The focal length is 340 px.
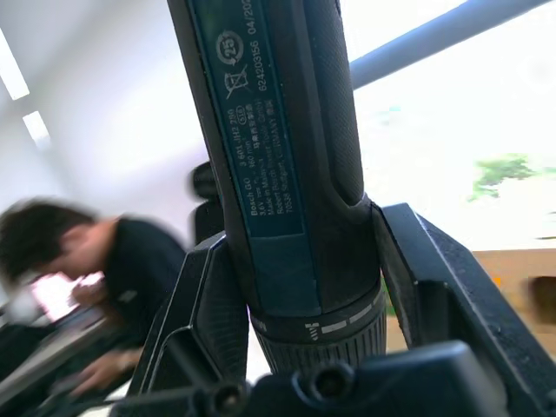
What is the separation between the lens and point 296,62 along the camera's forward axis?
63 mm

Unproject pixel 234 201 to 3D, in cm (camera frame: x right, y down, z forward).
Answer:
(-1.0, -0.1, 7.5)

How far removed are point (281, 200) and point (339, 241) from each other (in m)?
0.016

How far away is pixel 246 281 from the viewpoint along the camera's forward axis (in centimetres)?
8.3

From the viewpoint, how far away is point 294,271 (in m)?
0.078

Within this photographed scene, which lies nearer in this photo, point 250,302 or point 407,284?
point 407,284

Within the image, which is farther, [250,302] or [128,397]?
[250,302]

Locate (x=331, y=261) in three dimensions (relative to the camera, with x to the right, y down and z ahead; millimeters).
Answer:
(12, 13, 77)

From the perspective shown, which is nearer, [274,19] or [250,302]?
[274,19]

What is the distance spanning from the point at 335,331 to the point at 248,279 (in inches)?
0.98

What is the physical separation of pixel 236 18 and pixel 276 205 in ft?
0.119

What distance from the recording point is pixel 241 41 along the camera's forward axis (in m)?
0.062

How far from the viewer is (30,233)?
0.848 metres

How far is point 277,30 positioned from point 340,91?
0.054ft

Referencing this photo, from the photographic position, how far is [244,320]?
0.086 m

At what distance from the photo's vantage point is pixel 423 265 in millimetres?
61

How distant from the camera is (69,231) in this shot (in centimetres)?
86.9

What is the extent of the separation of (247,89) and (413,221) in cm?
4.3

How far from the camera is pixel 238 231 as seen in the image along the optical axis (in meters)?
0.077

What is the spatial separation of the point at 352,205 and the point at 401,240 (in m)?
0.013

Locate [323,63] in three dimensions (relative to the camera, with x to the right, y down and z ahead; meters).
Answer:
(0.009, -0.027, 0.064)
